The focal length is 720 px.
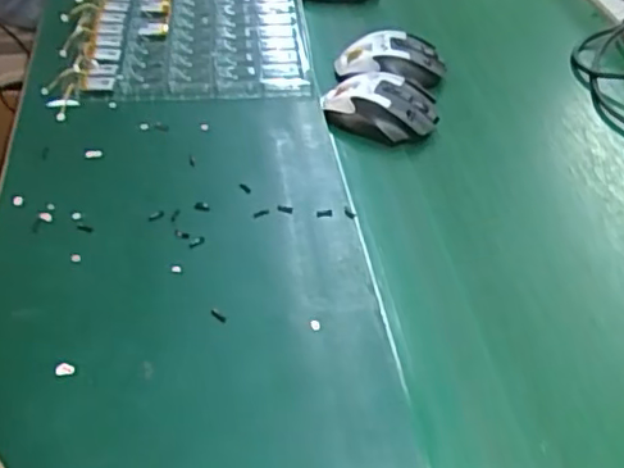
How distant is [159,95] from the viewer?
73.0 centimetres

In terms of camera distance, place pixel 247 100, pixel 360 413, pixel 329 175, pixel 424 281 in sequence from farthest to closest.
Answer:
pixel 247 100
pixel 329 175
pixel 424 281
pixel 360 413

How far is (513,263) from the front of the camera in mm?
594

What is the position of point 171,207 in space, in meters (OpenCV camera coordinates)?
(-0.119, -0.023, 0.607)

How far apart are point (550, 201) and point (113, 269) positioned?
1.259 feet

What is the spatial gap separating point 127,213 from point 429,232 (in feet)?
0.846

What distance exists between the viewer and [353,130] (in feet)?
2.323

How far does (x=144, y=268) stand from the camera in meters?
0.555

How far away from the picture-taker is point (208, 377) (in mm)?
490

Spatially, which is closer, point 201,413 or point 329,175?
point 201,413

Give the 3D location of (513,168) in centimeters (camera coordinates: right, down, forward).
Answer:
(19.4, -6.3, 69.5)

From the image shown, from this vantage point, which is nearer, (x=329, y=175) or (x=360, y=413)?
(x=360, y=413)

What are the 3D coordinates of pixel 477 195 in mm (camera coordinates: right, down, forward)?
(152, -35, 662)

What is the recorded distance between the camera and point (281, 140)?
681mm

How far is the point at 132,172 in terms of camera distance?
25.21 inches

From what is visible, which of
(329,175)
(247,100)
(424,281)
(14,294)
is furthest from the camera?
(247,100)

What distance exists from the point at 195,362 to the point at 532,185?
0.363 metres

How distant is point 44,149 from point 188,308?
24.1 centimetres

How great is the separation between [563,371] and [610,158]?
0.901ft

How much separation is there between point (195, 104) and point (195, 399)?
1.121ft

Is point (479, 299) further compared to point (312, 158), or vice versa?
point (312, 158)

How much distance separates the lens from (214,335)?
51.3 cm

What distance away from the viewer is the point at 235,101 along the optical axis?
72.7 centimetres
